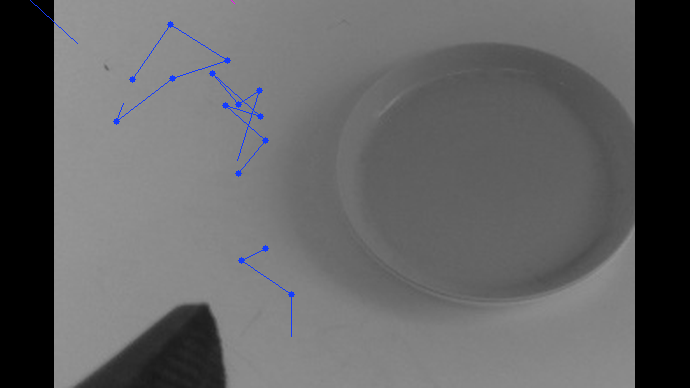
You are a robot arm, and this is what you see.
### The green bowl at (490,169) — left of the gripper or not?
No

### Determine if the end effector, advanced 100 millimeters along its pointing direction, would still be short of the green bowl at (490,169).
Yes

